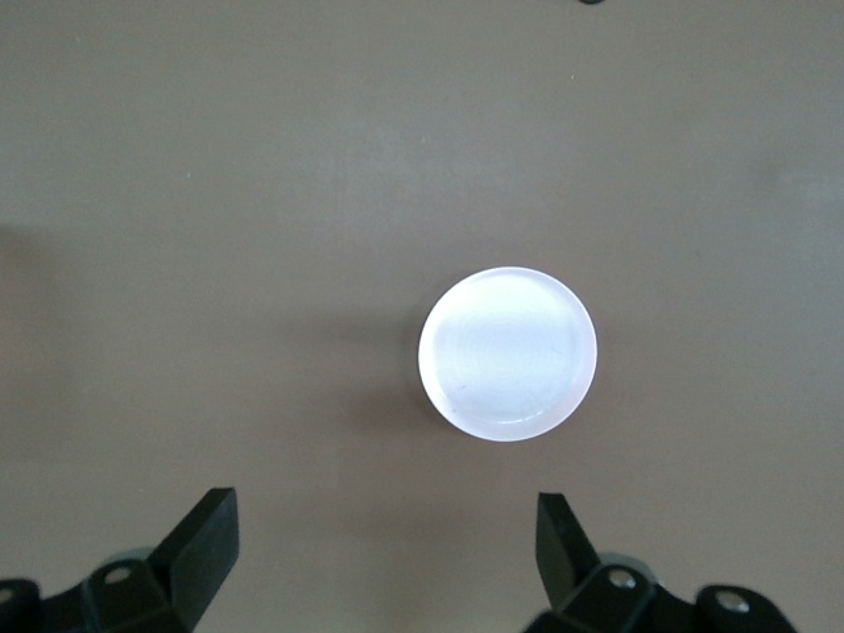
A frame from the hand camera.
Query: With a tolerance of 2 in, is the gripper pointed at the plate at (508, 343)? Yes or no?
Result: no
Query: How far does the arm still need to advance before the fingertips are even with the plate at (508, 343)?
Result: Something like 38.1 cm.
